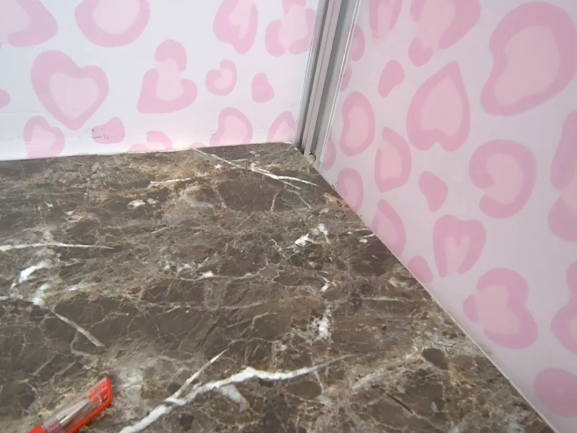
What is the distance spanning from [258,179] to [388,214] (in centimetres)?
15.3

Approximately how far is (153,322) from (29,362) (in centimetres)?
7.4

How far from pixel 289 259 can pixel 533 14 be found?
24.1 centimetres

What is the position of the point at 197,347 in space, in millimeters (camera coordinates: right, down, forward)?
(-59, 80, 224)

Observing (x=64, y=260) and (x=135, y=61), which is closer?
(x=64, y=260)

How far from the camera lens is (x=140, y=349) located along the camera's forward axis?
0.21 m

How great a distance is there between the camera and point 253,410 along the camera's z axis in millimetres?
200

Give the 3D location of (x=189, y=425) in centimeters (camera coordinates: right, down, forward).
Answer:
(-5.4, 10.7, 18.6)

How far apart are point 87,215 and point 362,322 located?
24.7cm

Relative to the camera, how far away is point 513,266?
311 millimetres

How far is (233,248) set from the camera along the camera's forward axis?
307 millimetres

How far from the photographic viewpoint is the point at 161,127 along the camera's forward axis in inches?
17.36

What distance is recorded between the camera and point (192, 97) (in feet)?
1.44

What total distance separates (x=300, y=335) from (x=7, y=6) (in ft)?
1.24

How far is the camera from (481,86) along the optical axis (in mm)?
324

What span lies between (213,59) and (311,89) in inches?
5.11

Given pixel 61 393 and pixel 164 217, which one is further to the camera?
pixel 164 217

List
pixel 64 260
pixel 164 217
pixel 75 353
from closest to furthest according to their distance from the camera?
pixel 75 353 < pixel 64 260 < pixel 164 217

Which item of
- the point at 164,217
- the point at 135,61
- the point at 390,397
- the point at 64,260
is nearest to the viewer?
the point at 390,397

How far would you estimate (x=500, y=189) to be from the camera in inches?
12.45

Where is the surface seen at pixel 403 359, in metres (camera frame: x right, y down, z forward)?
(0.077, 0.092, 0.249)

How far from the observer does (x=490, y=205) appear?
0.33 metres

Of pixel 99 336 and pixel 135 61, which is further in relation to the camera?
pixel 135 61
